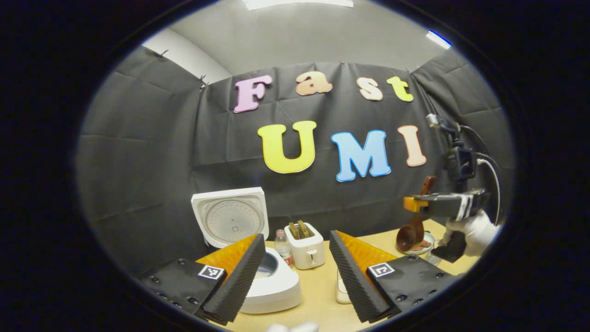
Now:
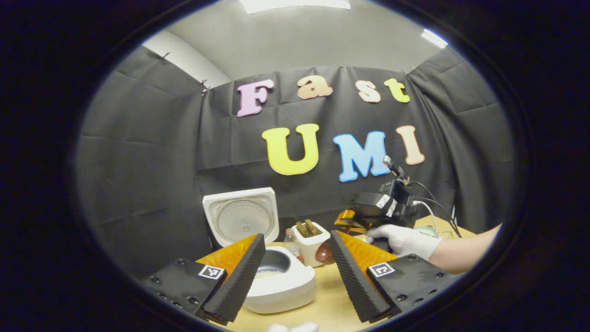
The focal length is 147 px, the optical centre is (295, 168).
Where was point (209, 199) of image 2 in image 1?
[197, 198]
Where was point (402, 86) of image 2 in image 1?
[405, 85]
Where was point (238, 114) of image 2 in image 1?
[235, 110]
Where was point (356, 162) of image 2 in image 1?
[354, 161]
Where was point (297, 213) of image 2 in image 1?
[291, 213]
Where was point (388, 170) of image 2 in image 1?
[388, 171]
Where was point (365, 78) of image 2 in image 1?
[367, 75]
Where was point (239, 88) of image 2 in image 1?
[237, 84]
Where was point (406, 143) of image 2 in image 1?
[408, 144]
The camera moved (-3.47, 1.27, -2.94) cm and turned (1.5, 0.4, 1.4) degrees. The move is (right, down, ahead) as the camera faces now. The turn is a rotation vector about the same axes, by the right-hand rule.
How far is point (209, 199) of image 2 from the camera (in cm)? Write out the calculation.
Same point in image 1: (197, 198)
Lens distortion: too large to triangulate
Depth ~ 41.5 cm
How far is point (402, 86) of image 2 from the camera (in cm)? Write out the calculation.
Same point in image 1: (405, 85)
Lens distortion: too large to triangulate
Depth ~ 89.7 cm
